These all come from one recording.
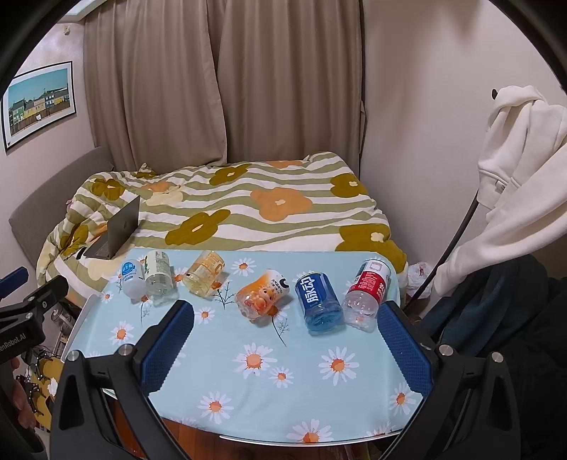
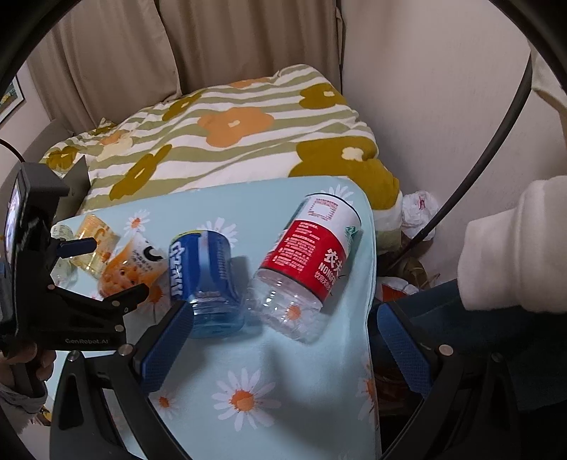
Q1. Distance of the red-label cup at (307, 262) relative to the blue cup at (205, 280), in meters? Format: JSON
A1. {"answer_m": 0.082}

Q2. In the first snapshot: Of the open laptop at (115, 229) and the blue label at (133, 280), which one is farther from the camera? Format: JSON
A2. {"answer": "open laptop"}

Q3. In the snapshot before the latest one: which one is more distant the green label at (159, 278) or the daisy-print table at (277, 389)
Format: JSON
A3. {"answer": "green label"}

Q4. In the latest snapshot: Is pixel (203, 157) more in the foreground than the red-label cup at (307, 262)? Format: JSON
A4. {"answer": false}

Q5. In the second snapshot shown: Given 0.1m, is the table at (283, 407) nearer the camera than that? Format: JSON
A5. {"answer": false}

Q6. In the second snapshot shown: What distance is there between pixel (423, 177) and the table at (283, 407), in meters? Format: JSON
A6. {"answer_m": 0.711}

